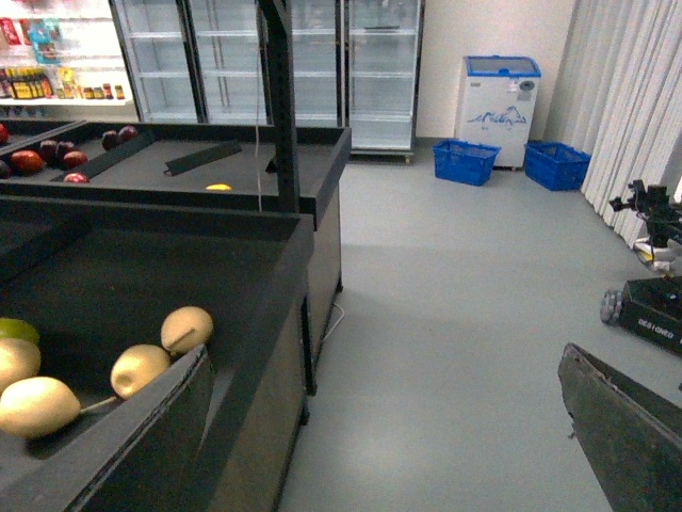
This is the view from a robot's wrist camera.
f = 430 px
How far off is point column 178, row 399 from whoever took this picture?

The distance between the lens and point column 178, row 399 is 8.3 centimeters.

Now determine: point column 621, row 389 or point column 77, row 395, which is farther from the camera?

Between point column 621, row 389 and point column 77, row 395, the greater distance from the camera belongs to point column 77, row 395.

How far back from the lens is point column 187, row 447?

The scene depth at point column 187, row 447 is 8.8 centimeters.

is point column 9, row 398 nearer to camera compared to point column 122, row 410

No.

